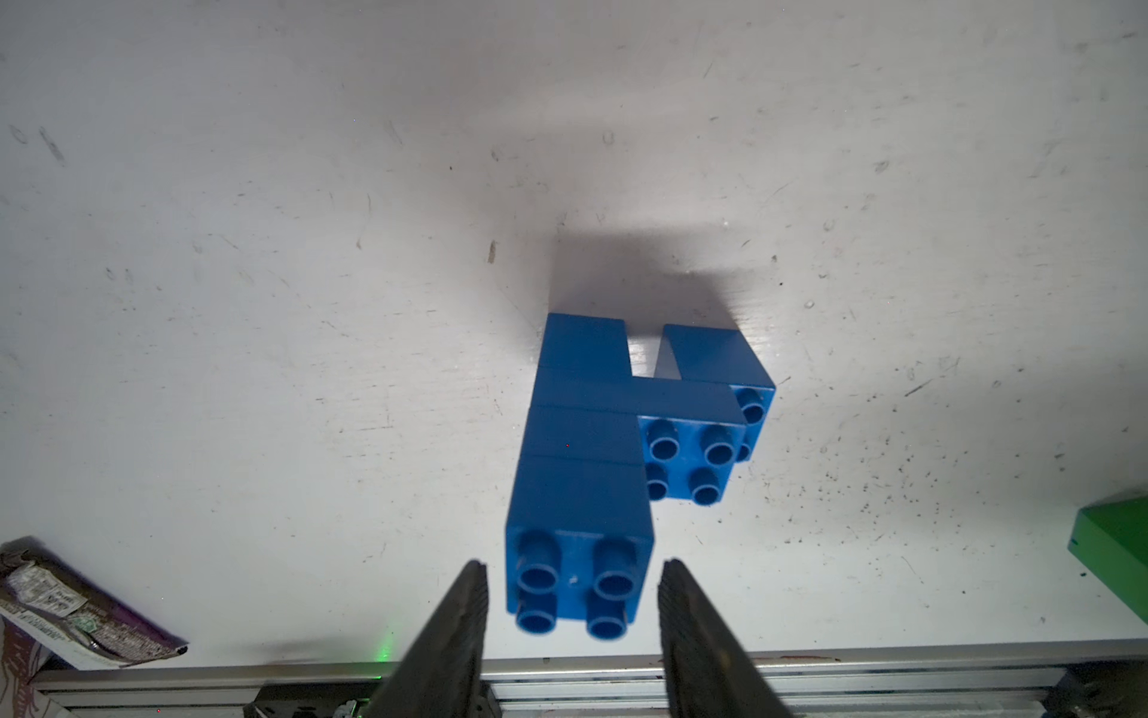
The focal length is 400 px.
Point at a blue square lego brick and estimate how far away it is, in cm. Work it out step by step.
Position in the image: (580, 525)
Edge pixels: (506, 541), (651, 553)
Span in pixels = sqrt((651 - 506)^2 + (553 - 541)^2) = 145 px
Real span: about 3.0 cm
Depth = focal length * real span / span in pixels = 400 * 3.0 / 145 = 8.3 cm
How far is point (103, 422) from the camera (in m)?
0.20
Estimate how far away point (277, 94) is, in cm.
13.2
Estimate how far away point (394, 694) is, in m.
0.06
